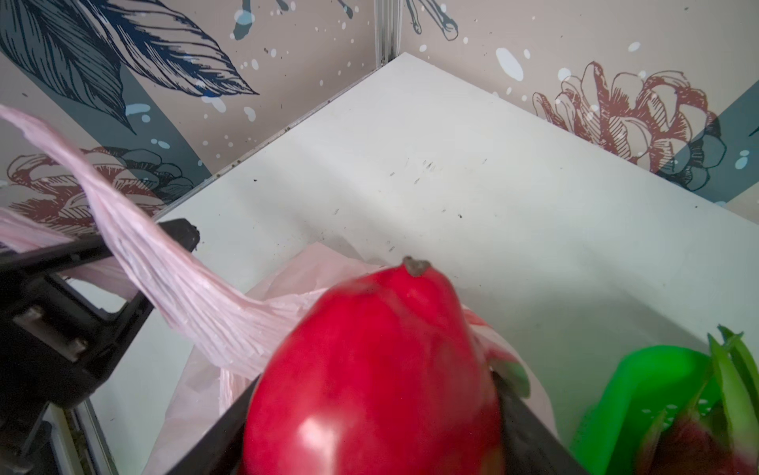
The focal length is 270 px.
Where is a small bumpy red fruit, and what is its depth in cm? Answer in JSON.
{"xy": [341, 421], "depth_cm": 5.5}
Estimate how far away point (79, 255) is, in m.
0.122
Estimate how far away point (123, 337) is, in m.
0.134
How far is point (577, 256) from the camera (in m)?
0.346
